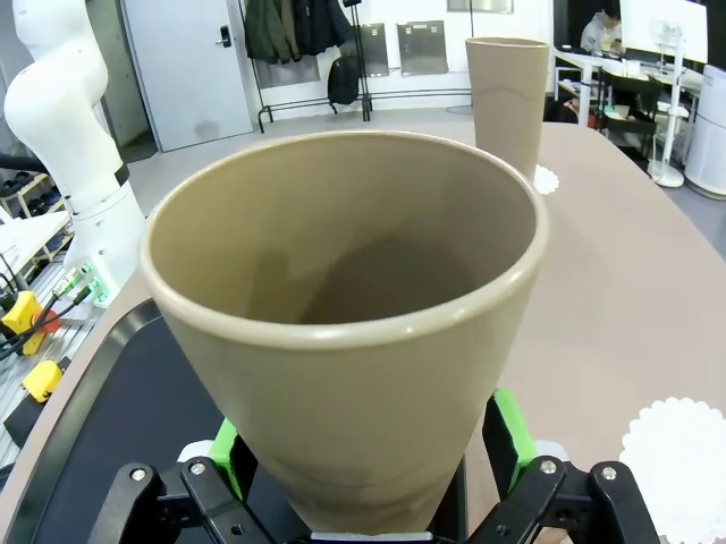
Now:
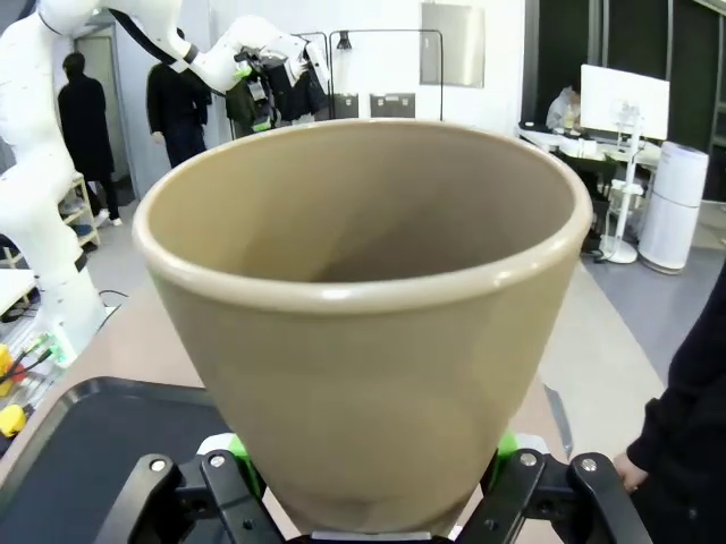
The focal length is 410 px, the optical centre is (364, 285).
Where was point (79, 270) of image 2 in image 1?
[121, 183]
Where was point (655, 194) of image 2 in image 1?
[700, 117]
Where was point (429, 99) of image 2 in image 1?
[458, 26]
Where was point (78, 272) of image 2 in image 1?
[120, 186]
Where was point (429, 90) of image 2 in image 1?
[457, 17]
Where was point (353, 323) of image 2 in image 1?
moved
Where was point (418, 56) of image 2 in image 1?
out of view
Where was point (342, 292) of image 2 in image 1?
moved
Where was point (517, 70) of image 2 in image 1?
out of view
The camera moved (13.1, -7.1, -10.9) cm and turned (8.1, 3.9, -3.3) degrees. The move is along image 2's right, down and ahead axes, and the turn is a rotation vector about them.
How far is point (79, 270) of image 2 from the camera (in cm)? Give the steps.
In image 1: (121, 183)
Lens distortion: too large to triangulate
Estimated depth ≈ 62.4 cm
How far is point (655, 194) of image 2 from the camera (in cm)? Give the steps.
In image 1: (700, 117)
Lens distortion: too large to triangulate
Estimated depth ≈ 218.8 cm
